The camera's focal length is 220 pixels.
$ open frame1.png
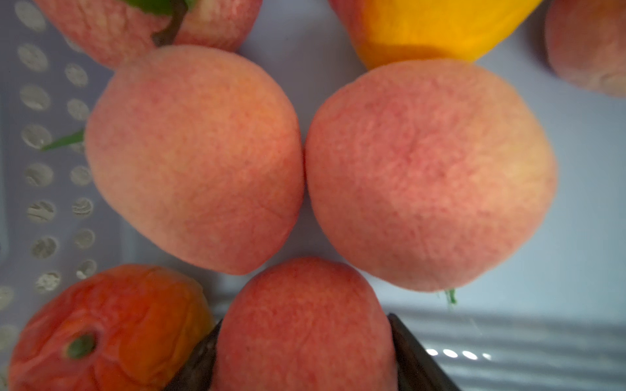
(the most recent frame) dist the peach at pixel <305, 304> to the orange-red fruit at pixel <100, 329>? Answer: about 6.7 centimeters
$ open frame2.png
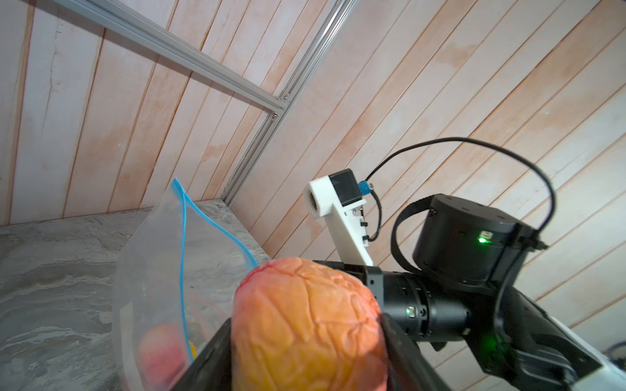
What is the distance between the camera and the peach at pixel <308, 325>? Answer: about 6.7 centimeters
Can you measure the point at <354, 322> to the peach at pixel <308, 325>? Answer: about 1.5 centimeters
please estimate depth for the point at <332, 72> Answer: about 60.7 centimeters
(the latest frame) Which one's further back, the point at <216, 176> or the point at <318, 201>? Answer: the point at <216, 176>
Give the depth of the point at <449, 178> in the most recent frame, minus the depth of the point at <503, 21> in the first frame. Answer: 48.0 centimeters
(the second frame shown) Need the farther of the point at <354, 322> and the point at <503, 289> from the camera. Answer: the point at <503, 289>
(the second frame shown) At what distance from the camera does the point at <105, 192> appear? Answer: about 44.7 centimeters
